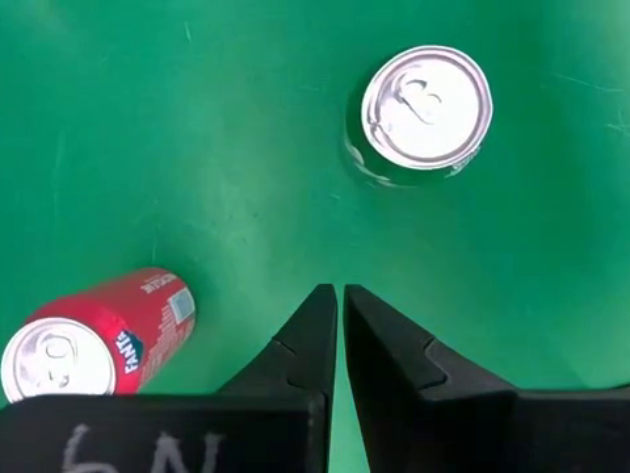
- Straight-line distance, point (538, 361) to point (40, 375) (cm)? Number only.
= 31.8
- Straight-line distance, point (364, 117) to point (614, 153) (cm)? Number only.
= 22.9
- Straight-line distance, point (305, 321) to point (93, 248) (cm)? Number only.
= 28.0
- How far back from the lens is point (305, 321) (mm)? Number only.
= 82
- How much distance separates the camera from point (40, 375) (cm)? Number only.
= 19.3
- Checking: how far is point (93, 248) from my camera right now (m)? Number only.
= 0.311
